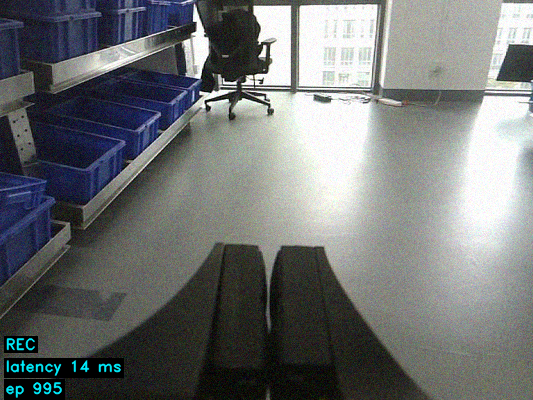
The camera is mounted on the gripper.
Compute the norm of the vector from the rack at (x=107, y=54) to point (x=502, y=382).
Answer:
about 1.87 meters
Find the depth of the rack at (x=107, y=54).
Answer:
about 1.79 meters
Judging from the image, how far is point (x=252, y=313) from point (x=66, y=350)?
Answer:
about 1.39 meters
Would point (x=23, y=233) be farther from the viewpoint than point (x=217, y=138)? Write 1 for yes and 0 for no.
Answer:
0
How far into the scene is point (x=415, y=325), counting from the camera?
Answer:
about 1.40 meters
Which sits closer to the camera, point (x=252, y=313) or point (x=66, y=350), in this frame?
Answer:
point (x=252, y=313)
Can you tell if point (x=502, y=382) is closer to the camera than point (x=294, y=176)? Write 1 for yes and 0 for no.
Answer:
1
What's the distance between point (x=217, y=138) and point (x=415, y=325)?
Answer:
about 2.07 meters
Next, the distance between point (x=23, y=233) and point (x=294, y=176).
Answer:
about 1.49 meters
